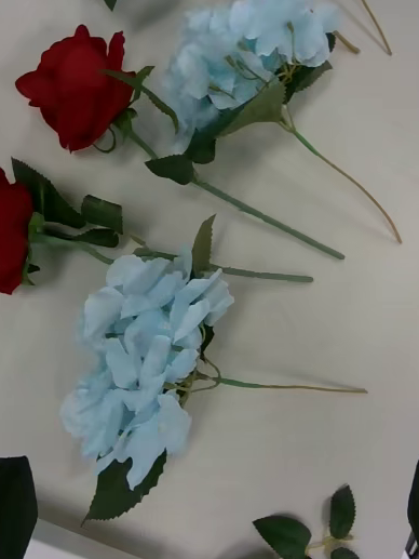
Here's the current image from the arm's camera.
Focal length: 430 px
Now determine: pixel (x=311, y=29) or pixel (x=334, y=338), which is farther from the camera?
pixel (x=334, y=338)
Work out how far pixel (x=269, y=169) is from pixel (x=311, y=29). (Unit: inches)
roughly 4.8 inches
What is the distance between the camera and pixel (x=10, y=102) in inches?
roughly 13.1 inches
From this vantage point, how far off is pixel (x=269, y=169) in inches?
roughly 15.5 inches
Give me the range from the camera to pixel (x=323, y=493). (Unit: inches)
roughly 15.8 inches
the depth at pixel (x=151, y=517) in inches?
roughly 14.0 inches
